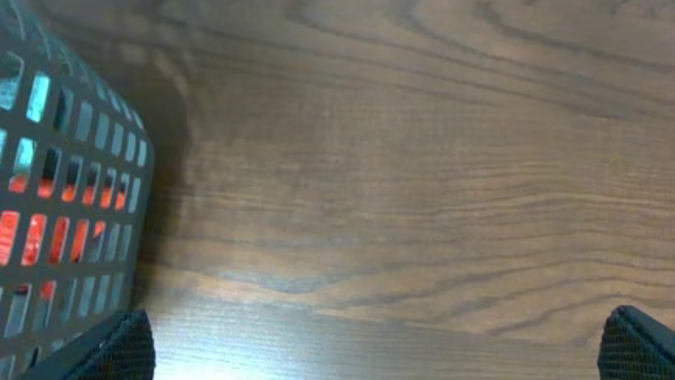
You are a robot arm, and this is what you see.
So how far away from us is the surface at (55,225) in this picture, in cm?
29.3

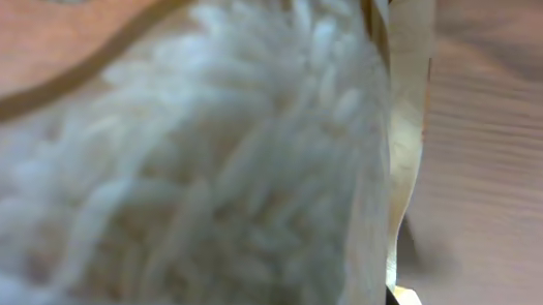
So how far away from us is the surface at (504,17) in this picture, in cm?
10.4

